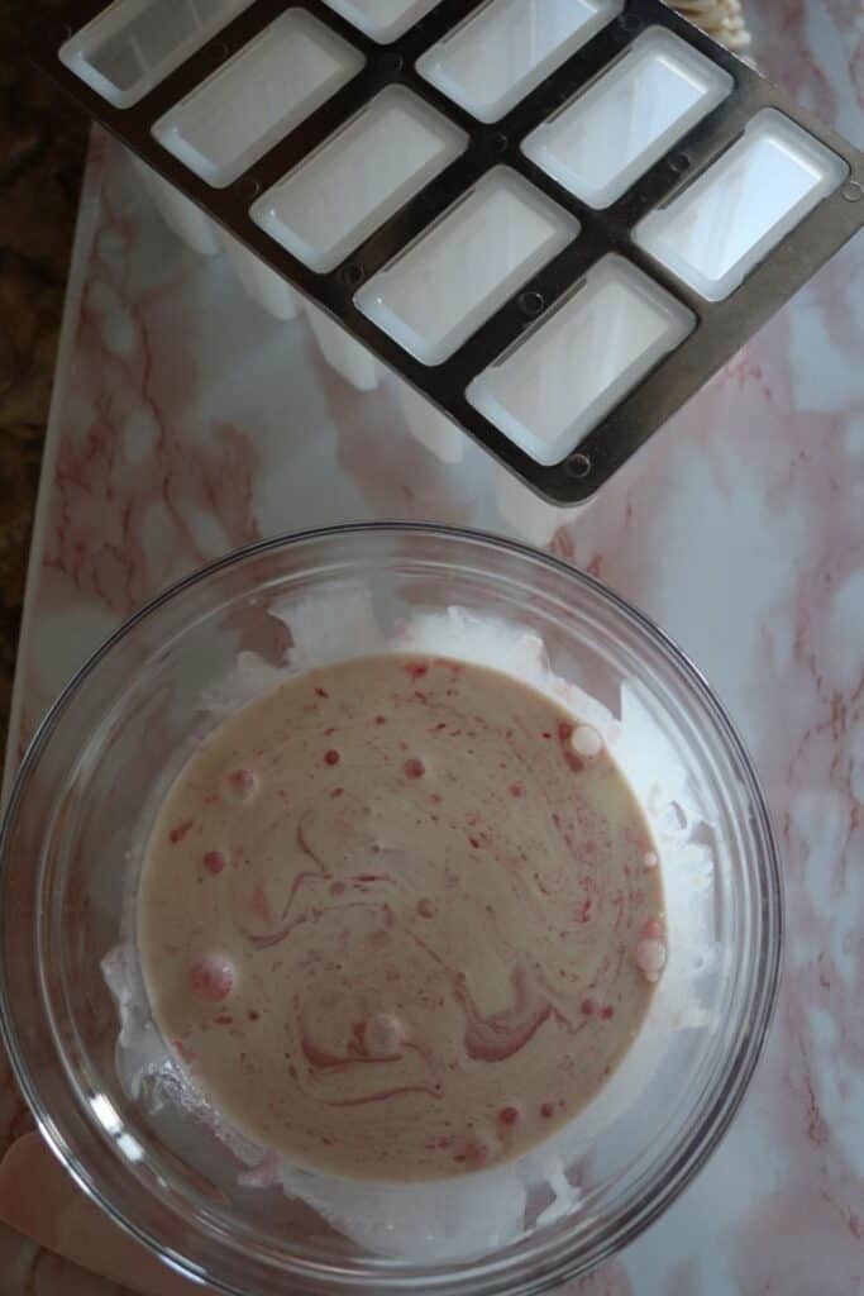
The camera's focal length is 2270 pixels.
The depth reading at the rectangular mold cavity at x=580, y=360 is 646 millimetres.
